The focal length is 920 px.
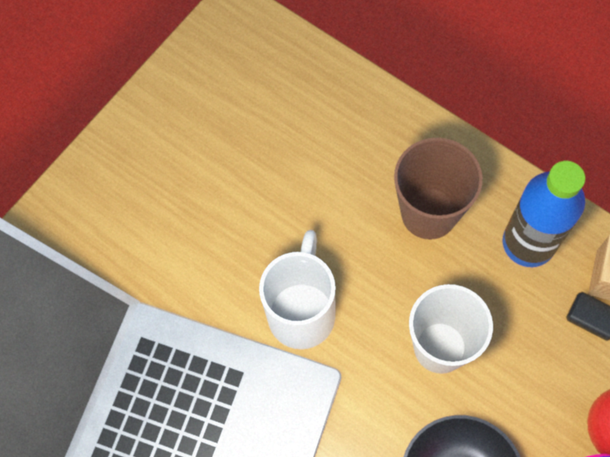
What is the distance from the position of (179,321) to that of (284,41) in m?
0.346

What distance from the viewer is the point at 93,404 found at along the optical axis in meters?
0.899

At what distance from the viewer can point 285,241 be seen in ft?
3.164

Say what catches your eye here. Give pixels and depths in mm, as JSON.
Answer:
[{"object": "plug", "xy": [596, 317], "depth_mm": 910}, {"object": "cup", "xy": [436, 186], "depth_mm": 968}, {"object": "bottle", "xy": [545, 215], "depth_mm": 828}, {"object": "mug", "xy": [299, 297], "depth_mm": 939}]

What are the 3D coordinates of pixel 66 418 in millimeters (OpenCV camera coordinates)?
(-226, 181, 875)

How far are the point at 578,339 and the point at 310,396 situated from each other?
0.273 m

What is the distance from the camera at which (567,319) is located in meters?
0.916

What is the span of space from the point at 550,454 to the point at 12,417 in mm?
502

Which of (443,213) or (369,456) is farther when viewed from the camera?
(443,213)

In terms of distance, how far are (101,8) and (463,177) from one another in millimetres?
1129

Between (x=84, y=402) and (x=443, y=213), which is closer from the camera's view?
(x=84, y=402)

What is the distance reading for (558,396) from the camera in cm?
89.9

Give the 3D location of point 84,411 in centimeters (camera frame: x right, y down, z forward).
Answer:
(-21.4, 17.7, 89.1)

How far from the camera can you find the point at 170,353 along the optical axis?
915mm

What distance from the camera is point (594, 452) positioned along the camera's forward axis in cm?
88.0

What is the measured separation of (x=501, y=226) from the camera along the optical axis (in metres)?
0.962

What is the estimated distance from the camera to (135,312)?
931 mm
